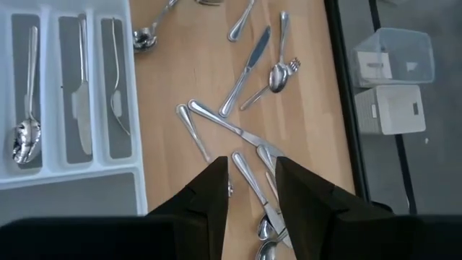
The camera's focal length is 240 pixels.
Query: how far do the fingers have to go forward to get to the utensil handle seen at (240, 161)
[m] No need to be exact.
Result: 0.29
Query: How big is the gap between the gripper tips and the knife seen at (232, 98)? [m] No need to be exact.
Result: 0.34
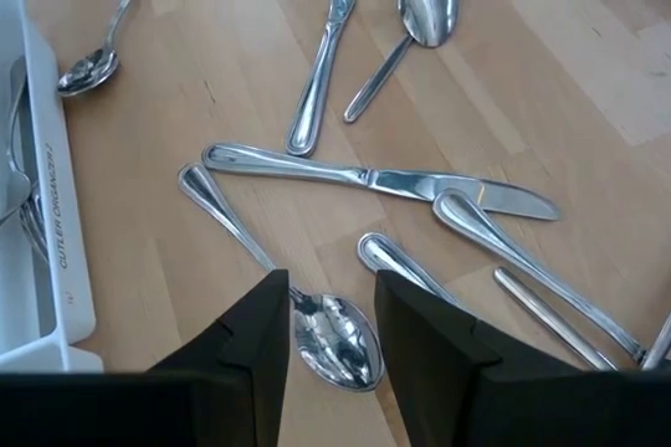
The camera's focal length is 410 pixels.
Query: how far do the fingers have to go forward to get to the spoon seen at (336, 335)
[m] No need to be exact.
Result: 0.08
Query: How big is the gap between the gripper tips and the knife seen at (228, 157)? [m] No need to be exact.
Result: 0.18
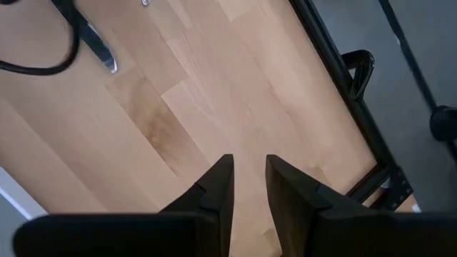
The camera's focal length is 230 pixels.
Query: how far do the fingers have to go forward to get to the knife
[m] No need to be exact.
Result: 0.21
